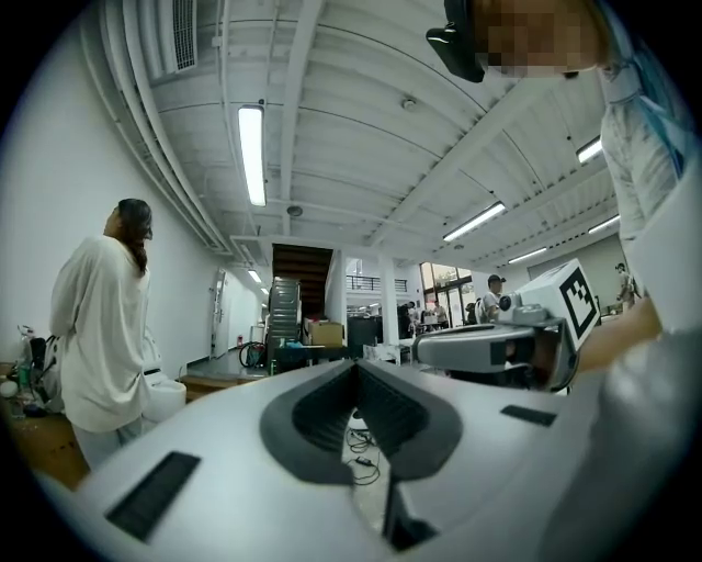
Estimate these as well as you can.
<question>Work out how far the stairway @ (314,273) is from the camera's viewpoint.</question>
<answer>161.1 inches from the camera.</answer>
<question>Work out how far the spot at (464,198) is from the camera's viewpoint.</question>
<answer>86.1 inches from the camera.</answer>
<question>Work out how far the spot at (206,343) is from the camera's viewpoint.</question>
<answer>108.2 inches from the camera.</answer>
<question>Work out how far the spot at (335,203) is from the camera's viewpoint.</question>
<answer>95.7 inches from the camera.</answer>
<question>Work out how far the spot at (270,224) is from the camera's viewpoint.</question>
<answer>109.6 inches from the camera.</answer>
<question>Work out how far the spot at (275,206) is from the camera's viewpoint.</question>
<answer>92.4 inches from the camera.</answer>
